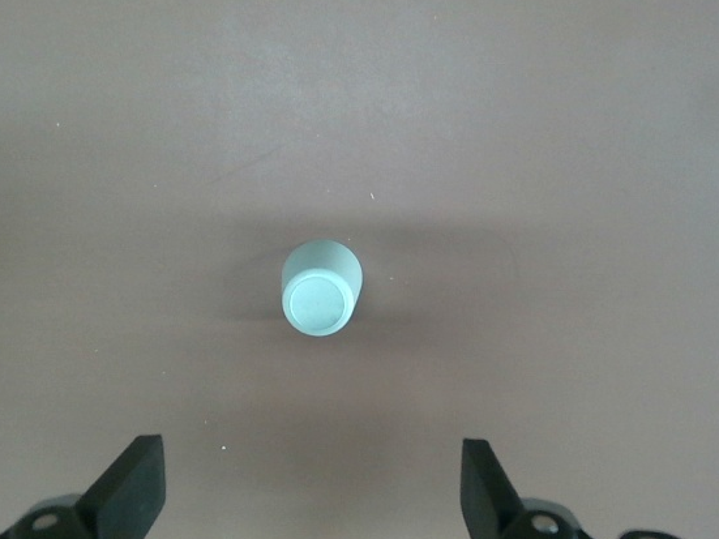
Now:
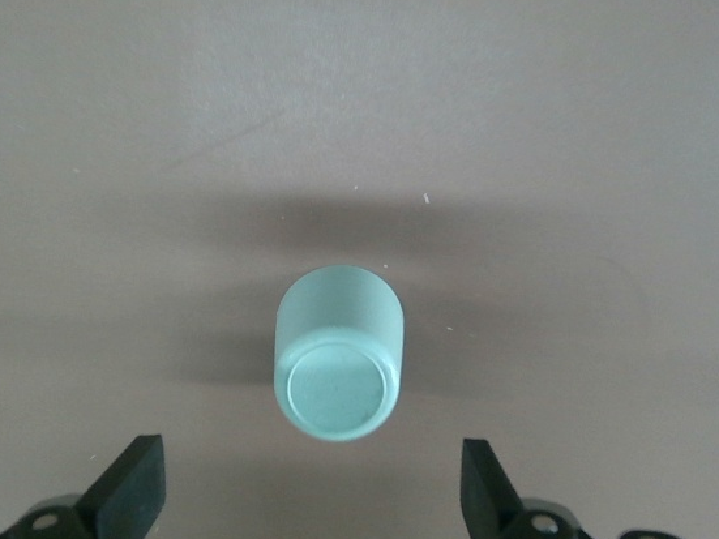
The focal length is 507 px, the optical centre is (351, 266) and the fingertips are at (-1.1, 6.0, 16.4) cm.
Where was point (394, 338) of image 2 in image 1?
[354, 279]
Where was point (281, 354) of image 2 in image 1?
[285, 286]
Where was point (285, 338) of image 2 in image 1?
[287, 278]
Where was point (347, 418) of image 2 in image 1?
[323, 320]
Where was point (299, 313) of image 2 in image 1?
[296, 265]
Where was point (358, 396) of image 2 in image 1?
[329, 307]
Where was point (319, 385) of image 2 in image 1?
[307, 302]
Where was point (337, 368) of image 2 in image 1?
[318, 292]
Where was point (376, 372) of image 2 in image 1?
[340, 295]
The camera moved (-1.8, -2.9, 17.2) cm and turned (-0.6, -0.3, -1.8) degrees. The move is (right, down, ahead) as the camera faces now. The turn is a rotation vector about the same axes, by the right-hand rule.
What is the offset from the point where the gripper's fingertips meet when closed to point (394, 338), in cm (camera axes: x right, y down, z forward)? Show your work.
Match in image 1: (354, 279)
Lens distortion: small
Corrected for the turn = (354, 279) rotated by (0.6, 0.3, 1.8) degrees = (356, 274)
Disparity in y = 274 - 338 = -64 px
Pixels from centre = 274 - 266 = 8 px
Depth = (focal length · move down - pixels from centre · move ahead) / disparity = (507 · (-2.9) - 8 · 17.2) / (-64) = (-1470.3 - 137.6) / (-64) = -1607.9 / (-64) = 25.1 cm
Right of the camera = (x - centre x) · depth / focal length = (394 - 351) · 25.1 / 507 = 2.1 cm
Down from the camera = (y - centre y) · depth / focal length = (338 - 266) · 25.1 / 507 = 3.6 cm
Offset = (right, down, depth) - fingertips = (2.1, 3.6, 25.1) - (-1.1, 6.0, 16.4) = (3.2, -2.4, 8.7) cm
Between the fingers? no
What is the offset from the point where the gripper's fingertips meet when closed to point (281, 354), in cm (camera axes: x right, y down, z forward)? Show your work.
Match in image 1: (285, 286)
Lens distortion: small
Corrected for the turn = (285, 286) rotated by (0.6, 0.3, 1.8) degrees = (287, 279)
Disparity in y = 279 - 354 = -75 px
Pixels from centre = 279 - 266 = 13 px
Depth = (focal length · move down - pixels from centre · move ahead) / disparity = (507 · (-2.9) - 13 · 17.2) / (-75) = (-1470.3 - 223.6) / (-75) = -1693.9 / (-75) = 22.6 cm
Right of the camera = (x - centre x) · depth / focal length = (281 - 351) · 22.6 / 507 = -3.1 cm
Down from the camera = (y - centre y) · depth / focal length = (354 - 266) · 22.6 / 507 = 3.9 cm
Offset = (right, down, depth) - fingertips = (-3.1, 3.9, 22.6) - (-1.1, 6.0, 16.4) = (-2.0, -2.1, 6.2) cm
Between the fingers? no
